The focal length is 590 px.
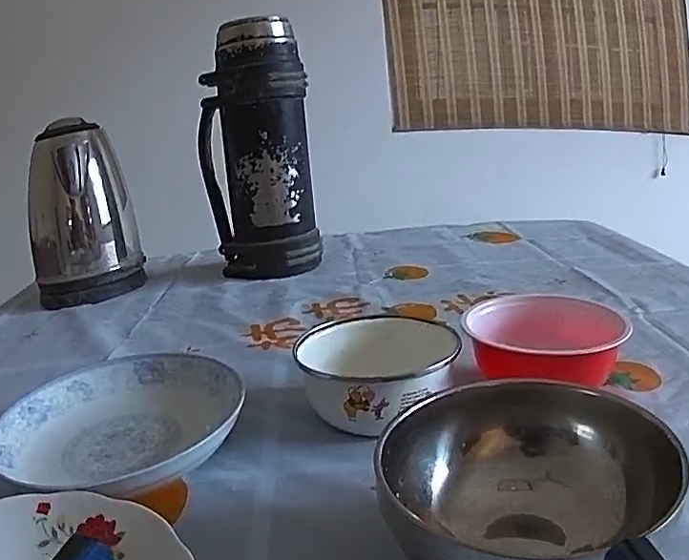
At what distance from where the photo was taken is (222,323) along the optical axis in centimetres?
58.5

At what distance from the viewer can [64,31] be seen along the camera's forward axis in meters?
1.850

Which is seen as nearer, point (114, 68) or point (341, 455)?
point (341, 455)

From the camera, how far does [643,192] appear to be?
6.707 feet

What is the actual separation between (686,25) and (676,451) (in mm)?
2338

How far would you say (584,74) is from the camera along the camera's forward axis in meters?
1.957

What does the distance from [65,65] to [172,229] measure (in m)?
0.760

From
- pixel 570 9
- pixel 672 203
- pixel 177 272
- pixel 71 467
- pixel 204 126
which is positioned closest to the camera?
pixel 71 467

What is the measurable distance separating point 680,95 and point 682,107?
1.83 inches

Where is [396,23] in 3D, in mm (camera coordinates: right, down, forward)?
(176, -913, 1929)

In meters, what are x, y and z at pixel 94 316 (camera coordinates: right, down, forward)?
(-0.301, 0.036, 0.663)

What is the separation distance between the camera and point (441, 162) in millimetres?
2027

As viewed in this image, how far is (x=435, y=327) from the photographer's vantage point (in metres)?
0.396

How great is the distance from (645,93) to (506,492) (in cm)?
218.7

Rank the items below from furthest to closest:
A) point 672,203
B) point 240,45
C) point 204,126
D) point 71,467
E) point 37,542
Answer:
point 672,203
point 204,126
point 240,45
point 71,467
point 37,542

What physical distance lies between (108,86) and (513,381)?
80.07 inches

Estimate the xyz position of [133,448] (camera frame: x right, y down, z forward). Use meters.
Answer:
(-0.137, 0.105, 0.349)

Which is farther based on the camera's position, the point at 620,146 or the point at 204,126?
the point at 620,146

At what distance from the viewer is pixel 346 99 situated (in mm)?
1960

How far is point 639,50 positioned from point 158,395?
2.192 metres

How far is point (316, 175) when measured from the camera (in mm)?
2028

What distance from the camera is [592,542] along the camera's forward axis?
8.42 inches

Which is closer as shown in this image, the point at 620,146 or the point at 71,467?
the point at 71,467
